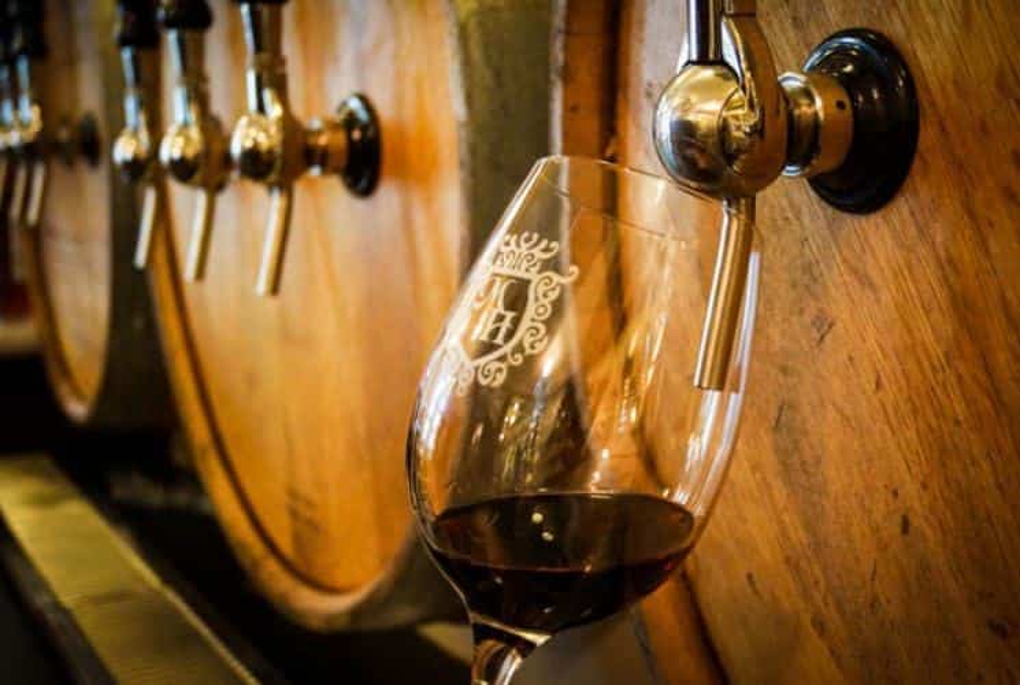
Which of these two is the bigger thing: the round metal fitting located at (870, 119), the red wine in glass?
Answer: red wine in glass
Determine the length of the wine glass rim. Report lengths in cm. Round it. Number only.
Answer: 6
